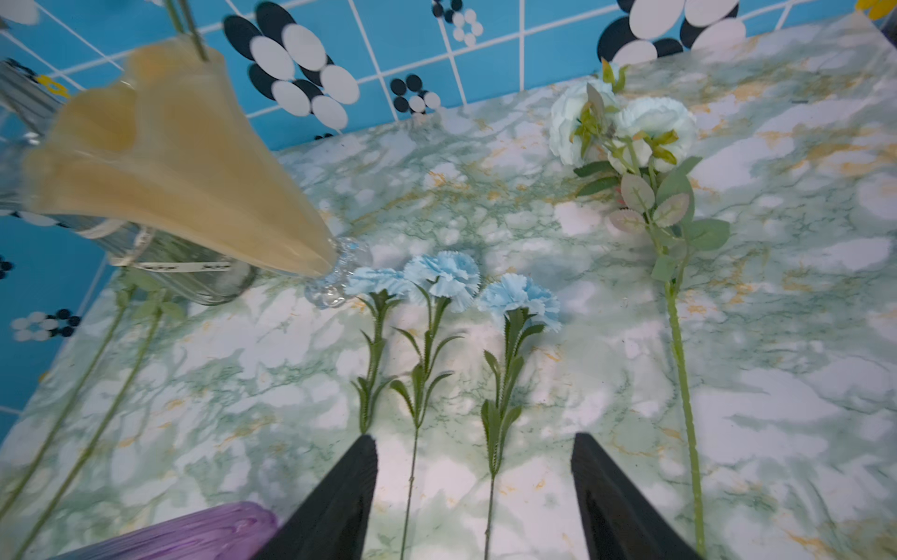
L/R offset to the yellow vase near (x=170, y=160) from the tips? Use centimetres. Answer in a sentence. That's 18.7 cm to the left.
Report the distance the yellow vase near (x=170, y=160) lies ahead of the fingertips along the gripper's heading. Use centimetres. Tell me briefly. Approximately 14.0 cm.
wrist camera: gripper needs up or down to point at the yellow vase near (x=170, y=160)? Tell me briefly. Up.
